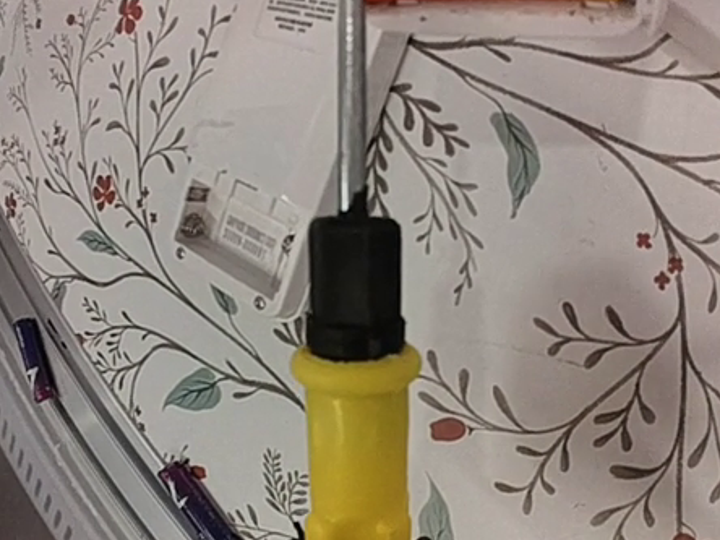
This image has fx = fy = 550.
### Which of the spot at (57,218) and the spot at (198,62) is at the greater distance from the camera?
the spot at (57,218)

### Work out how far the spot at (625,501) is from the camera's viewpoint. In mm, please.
about 124 millimetres

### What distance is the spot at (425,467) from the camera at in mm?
about 151 millimetres

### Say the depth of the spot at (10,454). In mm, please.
about 276 millimetres

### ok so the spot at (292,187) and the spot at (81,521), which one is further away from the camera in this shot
the spot at (81,521)

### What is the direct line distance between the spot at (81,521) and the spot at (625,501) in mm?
about 250 millimetres

